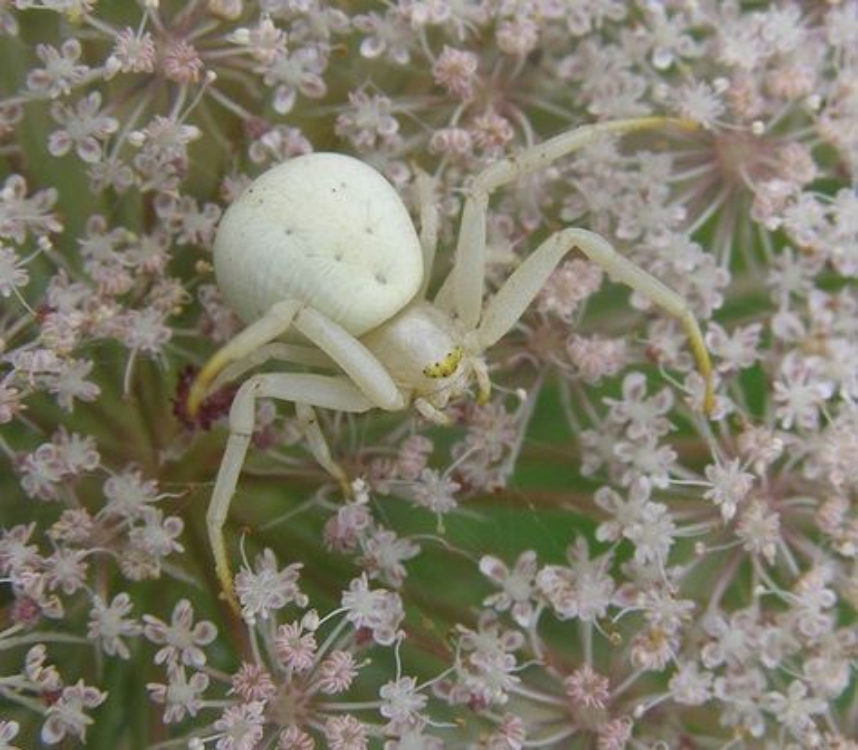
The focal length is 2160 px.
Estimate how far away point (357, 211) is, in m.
0.069
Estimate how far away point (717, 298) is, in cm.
7.6
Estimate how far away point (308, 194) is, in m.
0.069
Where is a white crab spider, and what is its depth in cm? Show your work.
Pixel: (377, 296)
Opposite edges: (192, 386), (692, 125)
Apparent span = √((692 − 192)² + (386 − 125)²) = 564 px
Actual span ≈ 1.8 cm
Distance from the camera = focal length × actual span / apparent span = 2160 × 1.8 / 564 = 6.9 cm
